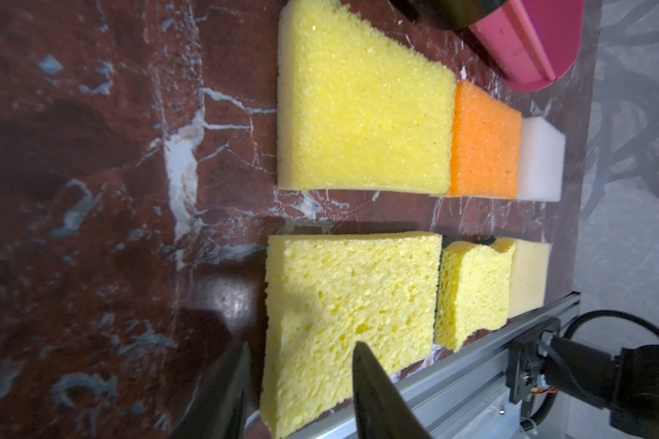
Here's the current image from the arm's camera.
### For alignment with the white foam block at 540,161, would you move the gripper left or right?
That's right.

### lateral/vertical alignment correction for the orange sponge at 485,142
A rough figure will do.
Jog 5in right and 2in up.

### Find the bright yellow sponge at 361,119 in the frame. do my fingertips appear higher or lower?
In the frame, the fingertips appear lower than the bright yellow sponge at 361,119.

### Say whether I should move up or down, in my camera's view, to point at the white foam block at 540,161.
Direction: up.

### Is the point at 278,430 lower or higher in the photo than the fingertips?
The point at 278,430 is lower in the photo.

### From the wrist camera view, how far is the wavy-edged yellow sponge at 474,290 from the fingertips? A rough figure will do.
The wavy-edged yellow sponge at 474,290 is 6in away.

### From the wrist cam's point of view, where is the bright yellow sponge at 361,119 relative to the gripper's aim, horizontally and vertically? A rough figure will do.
Roughly 1in right and 3in up.

